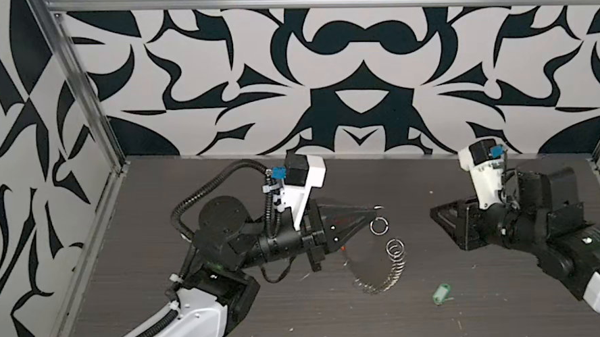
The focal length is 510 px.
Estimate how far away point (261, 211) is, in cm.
62.1
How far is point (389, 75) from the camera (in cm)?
111.8
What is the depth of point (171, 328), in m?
0.54
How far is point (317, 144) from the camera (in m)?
1.27
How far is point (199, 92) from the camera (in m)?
1.16
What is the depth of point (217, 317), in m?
0.59
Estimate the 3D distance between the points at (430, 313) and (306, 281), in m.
0.25
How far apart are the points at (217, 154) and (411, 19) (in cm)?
56.6
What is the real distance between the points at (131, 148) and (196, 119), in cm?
21.3
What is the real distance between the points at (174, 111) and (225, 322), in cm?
73.6
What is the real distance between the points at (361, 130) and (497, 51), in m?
0.35
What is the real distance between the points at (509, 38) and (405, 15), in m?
0.22
